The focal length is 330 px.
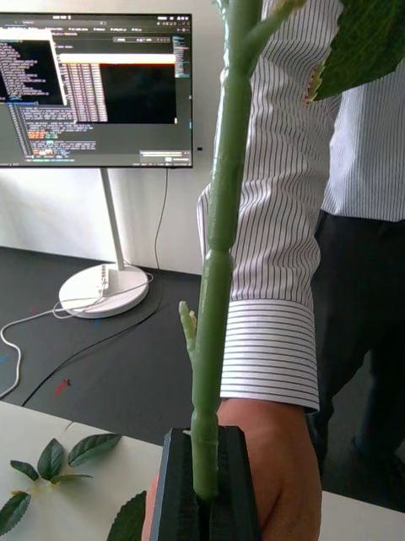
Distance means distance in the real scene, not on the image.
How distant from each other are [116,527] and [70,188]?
2.069 meters

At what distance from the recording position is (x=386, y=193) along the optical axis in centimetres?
46.1

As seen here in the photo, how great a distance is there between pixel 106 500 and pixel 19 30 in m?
1.792

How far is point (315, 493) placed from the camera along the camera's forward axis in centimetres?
16.0

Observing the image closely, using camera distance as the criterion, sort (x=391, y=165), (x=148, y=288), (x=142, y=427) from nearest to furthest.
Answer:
(x=391, y=165)
(x=142, y=427)
(x=148, y=288)

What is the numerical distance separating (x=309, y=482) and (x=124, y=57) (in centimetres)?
173.8

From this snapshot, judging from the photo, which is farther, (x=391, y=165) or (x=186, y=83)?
(x=186, y=83)

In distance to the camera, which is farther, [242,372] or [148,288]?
[148,288]

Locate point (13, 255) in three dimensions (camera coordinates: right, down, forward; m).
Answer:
(-1.437, -0.125, 2.570)

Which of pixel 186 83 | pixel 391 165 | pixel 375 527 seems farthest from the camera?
pixel 186 83

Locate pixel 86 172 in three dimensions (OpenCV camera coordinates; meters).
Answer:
(-0.675, -0.602, 1.997)

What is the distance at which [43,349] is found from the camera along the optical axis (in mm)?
1676

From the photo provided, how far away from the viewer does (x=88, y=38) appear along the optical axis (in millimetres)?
1436

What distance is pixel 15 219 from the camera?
243.0cm

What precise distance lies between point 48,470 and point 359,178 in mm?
568

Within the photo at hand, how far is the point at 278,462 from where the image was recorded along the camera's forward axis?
15.2cm

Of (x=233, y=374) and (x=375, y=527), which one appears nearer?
(x=233, y=374)

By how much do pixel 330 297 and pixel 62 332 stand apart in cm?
156.7

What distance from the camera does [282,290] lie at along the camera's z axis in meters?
0.205

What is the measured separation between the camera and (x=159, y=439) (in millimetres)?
1243

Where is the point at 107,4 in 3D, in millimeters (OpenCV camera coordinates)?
(-413, -1216, 1494)

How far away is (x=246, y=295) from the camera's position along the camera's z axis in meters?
0.210

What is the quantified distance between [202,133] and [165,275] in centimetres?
94.0
